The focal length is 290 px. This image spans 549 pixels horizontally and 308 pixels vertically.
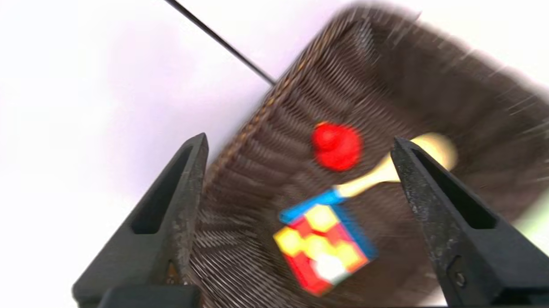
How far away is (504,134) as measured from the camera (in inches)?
8.14

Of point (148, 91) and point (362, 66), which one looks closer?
point (148, 91)

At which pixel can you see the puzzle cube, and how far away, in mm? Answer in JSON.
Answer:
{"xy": [323, 247], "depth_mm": 247}

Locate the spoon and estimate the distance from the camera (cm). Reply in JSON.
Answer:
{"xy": [373, 178], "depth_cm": 29.9}

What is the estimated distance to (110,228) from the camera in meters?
0.290

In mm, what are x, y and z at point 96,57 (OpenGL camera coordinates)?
(-109, 59, -177)

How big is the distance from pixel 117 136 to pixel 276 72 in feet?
0.477

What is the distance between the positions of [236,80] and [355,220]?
18.4cm

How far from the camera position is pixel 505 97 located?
0.189 metres

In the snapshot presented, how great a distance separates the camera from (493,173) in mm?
216

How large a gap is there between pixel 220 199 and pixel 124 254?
25.2 cm

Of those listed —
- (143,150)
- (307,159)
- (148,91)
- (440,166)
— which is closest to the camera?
(440,166)

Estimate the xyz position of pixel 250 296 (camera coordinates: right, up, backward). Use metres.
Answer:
(-0.024, -0.142, -0.288)

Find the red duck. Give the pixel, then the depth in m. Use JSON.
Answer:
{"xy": [336, 146], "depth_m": 0.296}

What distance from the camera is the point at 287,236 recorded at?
263mm

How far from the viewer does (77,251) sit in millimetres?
290

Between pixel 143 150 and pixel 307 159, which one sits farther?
pixel 307 159

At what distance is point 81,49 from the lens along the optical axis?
0.556ft

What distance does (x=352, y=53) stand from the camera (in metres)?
0.274

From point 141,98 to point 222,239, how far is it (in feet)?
0.604
